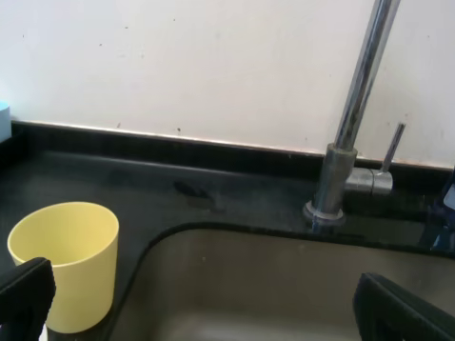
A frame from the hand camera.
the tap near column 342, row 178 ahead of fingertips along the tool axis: 27 cm
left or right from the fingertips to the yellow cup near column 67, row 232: left
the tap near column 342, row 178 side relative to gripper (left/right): right
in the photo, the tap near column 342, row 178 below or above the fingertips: above
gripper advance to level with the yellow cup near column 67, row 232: 12 cm
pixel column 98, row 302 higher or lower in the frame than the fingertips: lower
